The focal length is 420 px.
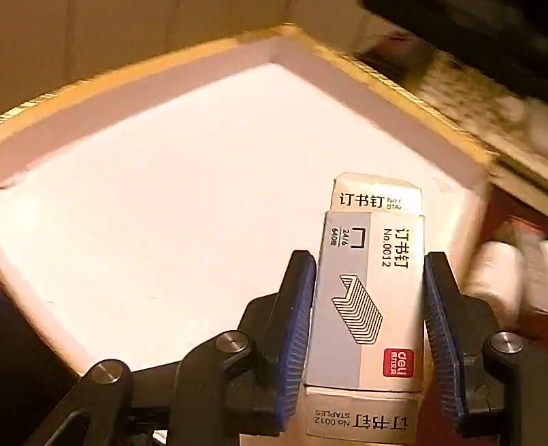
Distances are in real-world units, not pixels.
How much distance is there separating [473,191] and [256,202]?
0.178m

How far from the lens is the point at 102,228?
20.6 cm

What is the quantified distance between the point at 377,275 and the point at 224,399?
0.059 m

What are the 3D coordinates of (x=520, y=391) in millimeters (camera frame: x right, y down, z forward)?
(42, 32, 62)

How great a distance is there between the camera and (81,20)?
0.852 metres

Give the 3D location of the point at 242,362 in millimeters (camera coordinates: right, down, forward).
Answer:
(-7, 28, 82)

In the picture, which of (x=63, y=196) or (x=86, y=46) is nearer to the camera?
(x=63, y=196)

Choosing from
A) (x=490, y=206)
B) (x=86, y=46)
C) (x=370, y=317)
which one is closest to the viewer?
(x=370, y=317)

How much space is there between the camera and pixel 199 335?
0.613 feet

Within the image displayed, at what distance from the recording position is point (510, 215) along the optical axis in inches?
12.94

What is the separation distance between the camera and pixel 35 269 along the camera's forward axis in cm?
17.8

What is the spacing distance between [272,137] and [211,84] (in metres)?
0.069

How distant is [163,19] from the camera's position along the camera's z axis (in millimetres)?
1107

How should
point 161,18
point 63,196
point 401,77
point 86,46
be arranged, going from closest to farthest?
point 63,196, point 401,77, point 86,46, point 161,18

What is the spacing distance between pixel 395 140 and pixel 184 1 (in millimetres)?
1037

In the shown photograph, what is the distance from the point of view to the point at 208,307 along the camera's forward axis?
0.651ft

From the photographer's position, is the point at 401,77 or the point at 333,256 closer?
the point at 333,256

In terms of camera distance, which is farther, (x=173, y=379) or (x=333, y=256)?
(x=333, y=256)

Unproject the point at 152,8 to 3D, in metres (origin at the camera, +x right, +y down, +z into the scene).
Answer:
(-0.368, -0.575, 1.035)

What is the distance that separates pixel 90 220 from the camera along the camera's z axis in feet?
0.677

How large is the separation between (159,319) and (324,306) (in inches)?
4.00

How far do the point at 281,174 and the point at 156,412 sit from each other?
0.711 feet

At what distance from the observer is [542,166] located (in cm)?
35.7
